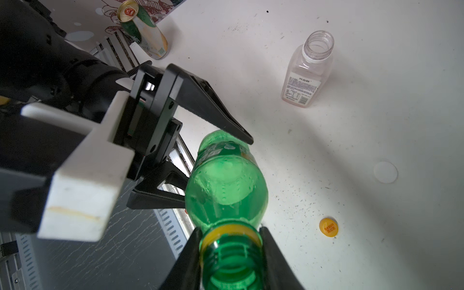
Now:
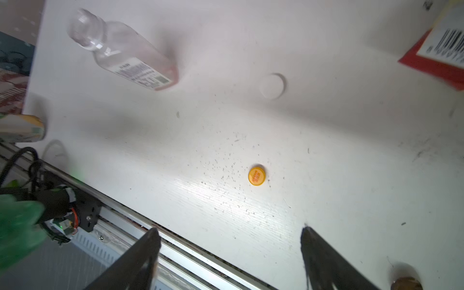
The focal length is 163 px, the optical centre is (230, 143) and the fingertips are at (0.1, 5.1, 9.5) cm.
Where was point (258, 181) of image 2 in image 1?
[329, 233]
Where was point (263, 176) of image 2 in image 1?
[336, 232]
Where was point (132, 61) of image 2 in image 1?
[314, 82]
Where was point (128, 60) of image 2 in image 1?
[314, 80]
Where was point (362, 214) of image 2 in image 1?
out of view
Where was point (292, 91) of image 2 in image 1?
[396, 186]
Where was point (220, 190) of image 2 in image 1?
[288, 213]
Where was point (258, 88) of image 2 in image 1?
[373, 166]
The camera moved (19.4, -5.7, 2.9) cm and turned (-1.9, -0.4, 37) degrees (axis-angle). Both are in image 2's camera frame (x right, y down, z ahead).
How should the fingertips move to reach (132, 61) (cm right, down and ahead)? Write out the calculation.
Same point in image 1: (314, 82)
Lens distortion: small
Without the rotation = (314, 82) rotated by (1.9, 0.4, -37) degrees = (260, 36)
Shift in x = 260 - 132 = 128 px
Pixels from centre = 260 - 230 = 30 px
Depth = (focal length · move right - pixels from centre · move ahead) / shift = (163 · 19.4 - 30 · 2.9) / 128 = (3162.2 - 87) / 128 = 3075.2 / 128 = 24.0 cm
Right of the camera ≈ -14.5 cm
Down from the camera ≈ -11.2 cm
From the fingertips = (right, down, depth) - fingertips = (-14.5, -11.2, 24.0) - (0.1, 5.1, 9.5) = (-14.6, -16.3, 14.5) cm
Between the fingers? no
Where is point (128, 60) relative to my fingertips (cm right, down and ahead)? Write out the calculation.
Same point in image 1: (314, 80)
Lens distortion: small
Without the rotation = (314, 80) rotated by (1.9, 0.4, -37) degrees = (259, 35)
Shift in x = 259 - 128 = 131 px
Pixels from centre = 259 - 230 = 29 px
Depth = (focal length · move right - pixels from centre · move ahead) / shift = (163 · 19.4 - 29 · 2.9) / 131 = (3162.2 - 84.1) / 131 = 3078.1 / 131 = 23.5 cm
Right of the camera ≈ -14.7 cm
Down from the camera ≈ -11.2 cm
From the fingertips = (right, down, depth) - fingertips = (-14.7, -11.2, 23.5) - (0.1, 5.1, 9.5) = (-14.8, -16.3, 14.0) cm
Between the fingers? no
